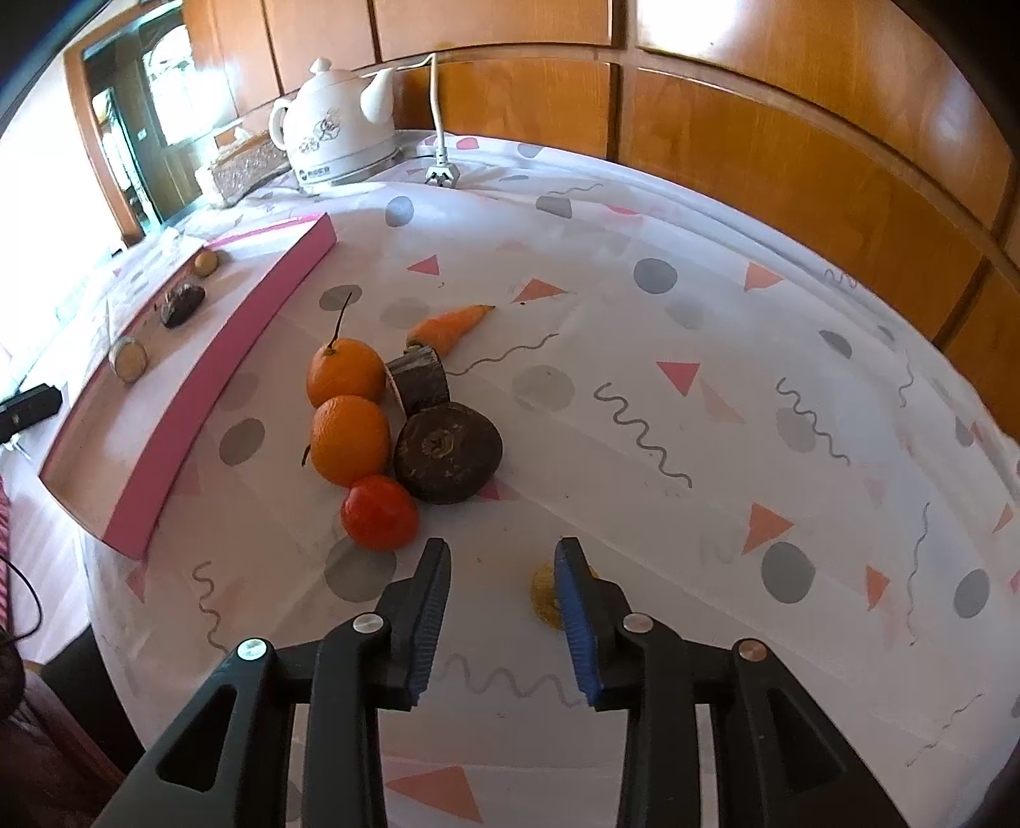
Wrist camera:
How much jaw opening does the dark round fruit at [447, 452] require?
About 4.3 centimeters.
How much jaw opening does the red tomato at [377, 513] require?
About 3.1 centimeters.
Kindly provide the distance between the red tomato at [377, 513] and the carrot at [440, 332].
About 10.7 centimeters.
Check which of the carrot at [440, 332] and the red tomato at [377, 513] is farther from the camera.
The carrot.
